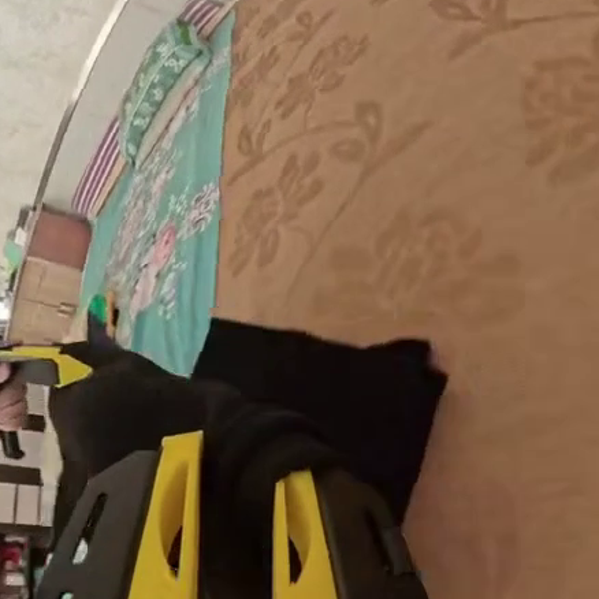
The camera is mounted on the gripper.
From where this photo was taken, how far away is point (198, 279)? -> About 56.2 centimeters.
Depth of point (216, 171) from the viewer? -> About 66.2 centimeters.
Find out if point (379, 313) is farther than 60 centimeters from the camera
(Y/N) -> N.
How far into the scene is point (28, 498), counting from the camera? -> About 205.1 centimeters.
